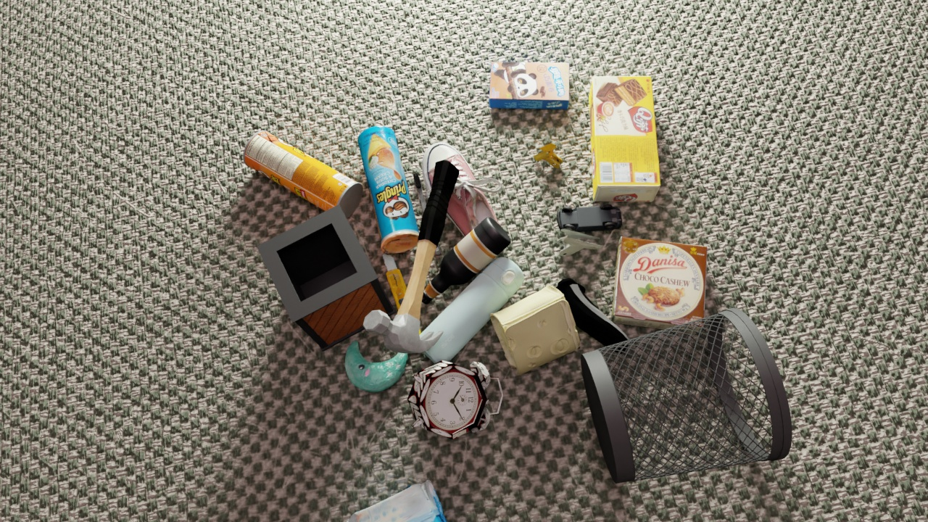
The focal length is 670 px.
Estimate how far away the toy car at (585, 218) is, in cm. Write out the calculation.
Opposite edges: (557, 221), (621, 215)
Actual size across the line of sight ≈ 11.4 cm
Size in pixels = √((621 − 557)² + (221 − 215)²) = 64 px
Distance from the camera = focal length × actual size ÷ size in pixels = 670 × 11.4 ÷ 64 = 119.3 cm
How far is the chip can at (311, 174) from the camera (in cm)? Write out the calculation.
Opposite edges: (247, 144), (357, 205)
Actual size across the line of sight ≈ 22.9 cm
Size in pixels = √((357 − 247)² + (205 − 144)²) = 126 px
Distance from the camera = focal length × actual size ÷ size in pixels = 670 × 22.9 ÷ 126 = 121.8 cm
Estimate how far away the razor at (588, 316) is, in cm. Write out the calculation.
Opposite edges: (559, 281), (614, 344)
Actual size across the line of sight ≈ 13.7 cm
Size in pixels = √((614 − 559)² + (344 − 281)²) = 84 px
Distance from the camera = focal length × actual size ÷ size in pixels = 670 × 13.7 ÷ 84 = 109.3 cm
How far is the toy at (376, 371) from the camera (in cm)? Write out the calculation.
Opposite edges: (345, 356), (404, 372)
Actual size across the line of sight ≈ 10.1 cm
Size in pixels = √((404 − 345)² + (372 − 356)²) = 61 px
Distance from the camera = focal length × actual size ÷ size in pixels = 670 × 10.1 ÷ 61 = 110.9 cm
